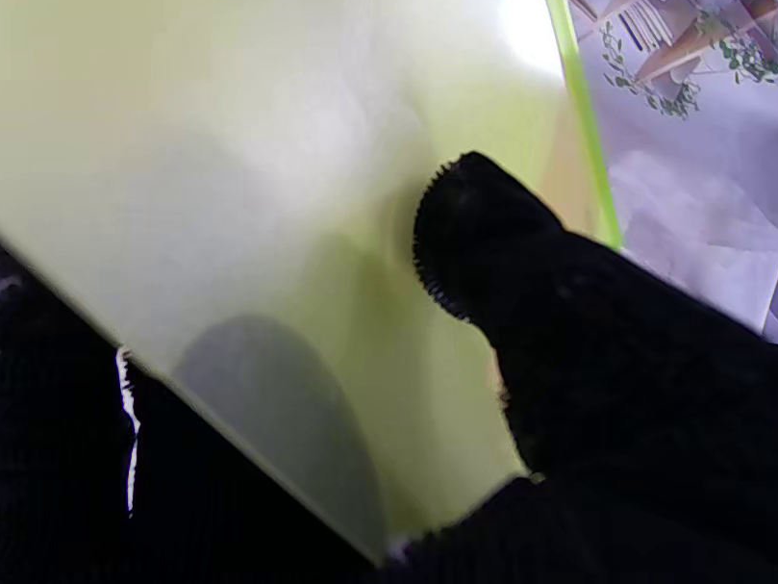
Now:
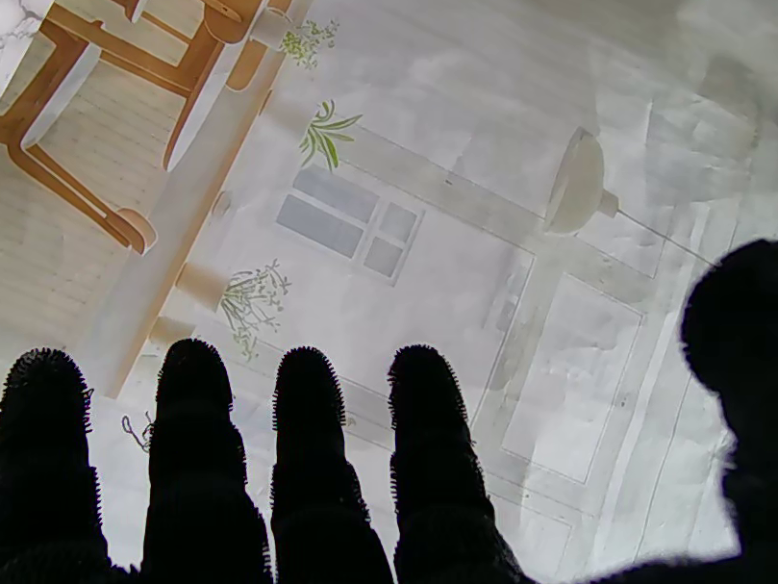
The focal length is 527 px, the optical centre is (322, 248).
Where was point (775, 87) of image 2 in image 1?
[688, 249]
